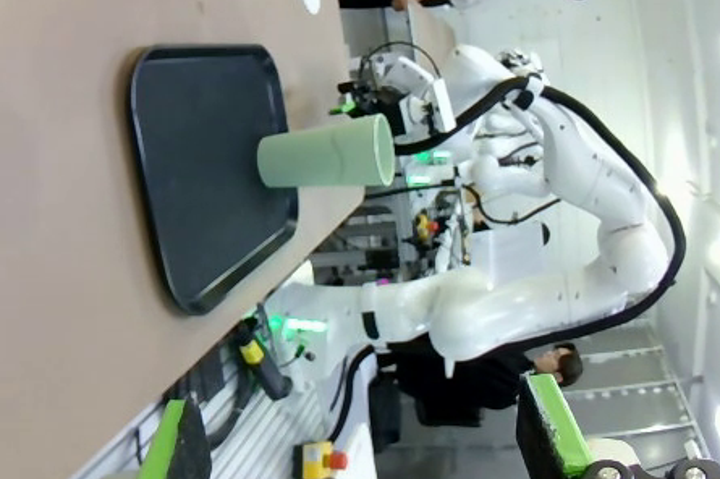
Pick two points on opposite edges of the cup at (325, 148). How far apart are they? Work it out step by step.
Physical size ≈ 7.0 cm
Opposite edges: (325, 126), (326, 184)
Size in pixels = √((326 − 325)² + (184 − 126)²) = 58 px
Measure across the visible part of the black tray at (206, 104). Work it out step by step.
Physical size ≈ 26.3 cm
Opposite edges: (195, 48), (235, 284)
Size in pixels = √((235 − 195)² + (284 − 48)²) = 239 px
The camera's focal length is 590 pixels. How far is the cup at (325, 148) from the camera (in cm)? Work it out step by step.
Depth = focal length × physical size ÷ size in pixels = 590 × 7.0 ÷ 58 = 71.2 cm
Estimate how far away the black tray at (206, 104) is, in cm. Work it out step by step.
Depth = focal length × physical size ÷ size in pixels = 590 × 26.3 ÷ 239 = 64.9 cm
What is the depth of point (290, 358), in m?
1.06
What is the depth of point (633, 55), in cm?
467.6
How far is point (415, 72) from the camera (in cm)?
85.6
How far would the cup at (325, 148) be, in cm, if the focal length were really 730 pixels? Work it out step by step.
Depth = focal length × physical size ÷ size in pixels = 730 × 7.0 ÷ 58 = 88.1 cm
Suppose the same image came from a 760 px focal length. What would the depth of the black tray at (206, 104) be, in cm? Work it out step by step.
Depth = focal length × physical size ÷ size in pixels = 760 × 26.3 ÷ 239 = 83.6 cm
